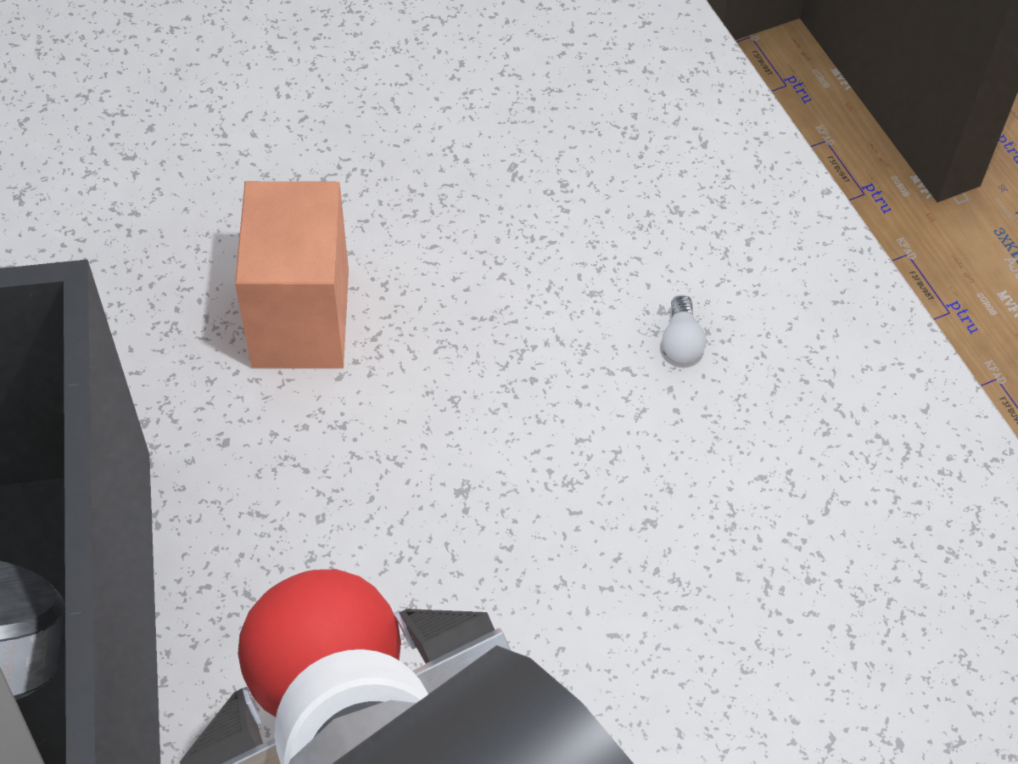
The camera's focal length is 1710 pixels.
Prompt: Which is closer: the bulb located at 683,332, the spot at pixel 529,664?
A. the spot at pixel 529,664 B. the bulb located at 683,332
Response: A. the spot at pixel 529,664

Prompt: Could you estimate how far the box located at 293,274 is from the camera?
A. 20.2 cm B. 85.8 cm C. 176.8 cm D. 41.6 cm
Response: B. 85.8 cm

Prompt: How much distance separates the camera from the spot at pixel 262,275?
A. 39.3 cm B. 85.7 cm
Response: B. 85.7 cm

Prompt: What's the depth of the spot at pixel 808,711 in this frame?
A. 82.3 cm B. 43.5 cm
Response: A. 82.3 cm

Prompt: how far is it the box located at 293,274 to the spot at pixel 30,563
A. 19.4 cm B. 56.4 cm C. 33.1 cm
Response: A. 19.4 cm

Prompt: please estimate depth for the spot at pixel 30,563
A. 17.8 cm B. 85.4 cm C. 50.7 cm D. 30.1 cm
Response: B. 85.4 cm

